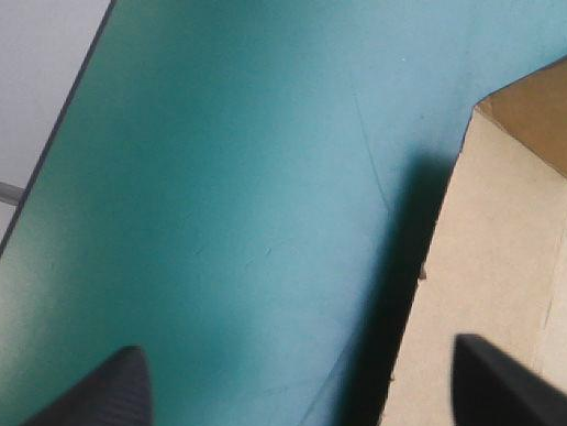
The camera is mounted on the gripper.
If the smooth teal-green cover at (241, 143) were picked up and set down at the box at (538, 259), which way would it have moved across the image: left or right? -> right
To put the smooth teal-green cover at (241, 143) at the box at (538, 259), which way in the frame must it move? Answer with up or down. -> down
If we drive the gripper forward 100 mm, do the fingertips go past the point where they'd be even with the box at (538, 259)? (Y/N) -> N
